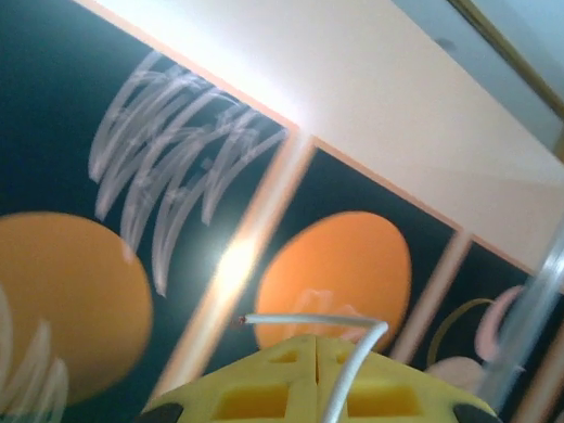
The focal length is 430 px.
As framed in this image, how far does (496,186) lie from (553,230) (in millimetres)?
212

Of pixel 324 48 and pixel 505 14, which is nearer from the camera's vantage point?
pixel 324 48

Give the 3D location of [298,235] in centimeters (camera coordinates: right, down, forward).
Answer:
(2.3, 3.2, 56.6)

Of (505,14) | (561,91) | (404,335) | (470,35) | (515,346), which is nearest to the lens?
(404,335)

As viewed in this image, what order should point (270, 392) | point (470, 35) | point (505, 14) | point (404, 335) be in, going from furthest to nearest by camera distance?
point (470, 35)
point (505, 14)
point (404, 335)
point (270, 392)

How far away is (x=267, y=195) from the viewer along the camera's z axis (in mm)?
532

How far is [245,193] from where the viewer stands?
0.519m

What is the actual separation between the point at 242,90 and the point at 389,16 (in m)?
0.219

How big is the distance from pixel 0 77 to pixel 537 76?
10.091 feet

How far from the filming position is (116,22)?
1.362 ft

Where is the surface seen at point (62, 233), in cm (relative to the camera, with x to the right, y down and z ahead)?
(-22.3, 2.2, 44.8)

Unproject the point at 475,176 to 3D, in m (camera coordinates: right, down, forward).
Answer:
(0.313, -0.057, 0.674)

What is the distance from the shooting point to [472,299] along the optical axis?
0.754 meters

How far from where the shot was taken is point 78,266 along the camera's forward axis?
46.3 centimetres

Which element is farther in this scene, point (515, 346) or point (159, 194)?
point (515, 346)

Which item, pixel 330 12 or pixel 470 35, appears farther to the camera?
pixel 470 35

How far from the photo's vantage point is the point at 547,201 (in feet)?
2.528

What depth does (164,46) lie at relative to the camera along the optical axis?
438 millimetres

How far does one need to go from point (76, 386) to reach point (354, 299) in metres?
0.372

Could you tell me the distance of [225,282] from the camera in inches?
21.25

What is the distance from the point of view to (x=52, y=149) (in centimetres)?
42.3

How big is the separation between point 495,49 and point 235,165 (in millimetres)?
2613

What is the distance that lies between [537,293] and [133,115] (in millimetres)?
777
